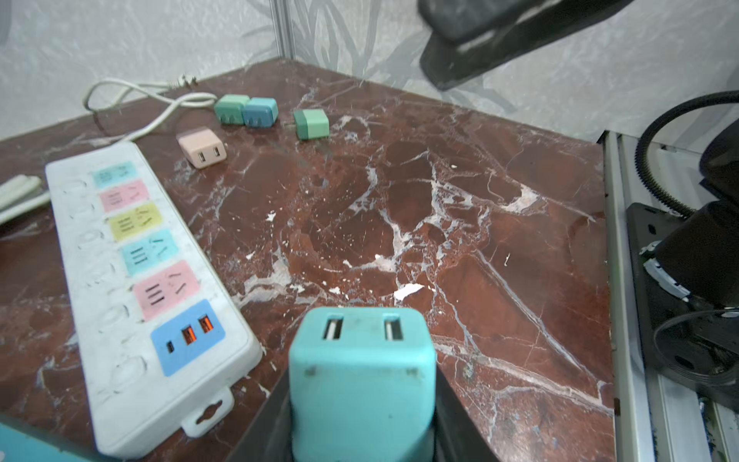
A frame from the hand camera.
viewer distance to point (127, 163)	27.4 centimeters
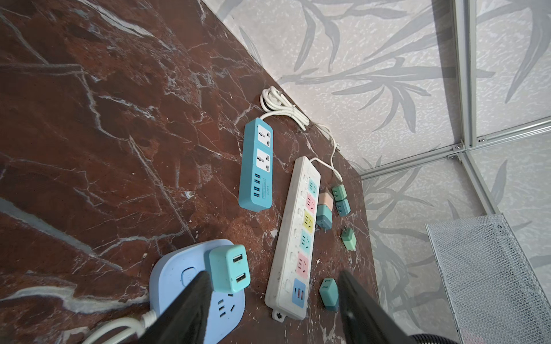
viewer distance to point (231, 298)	23.6 centimeters
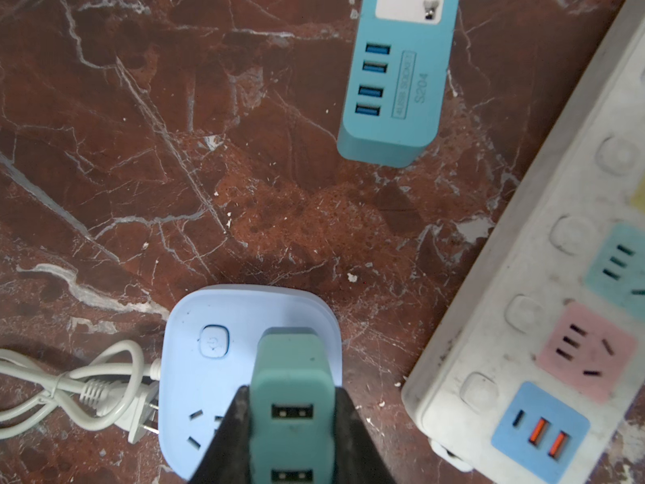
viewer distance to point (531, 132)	18.3 centimeters
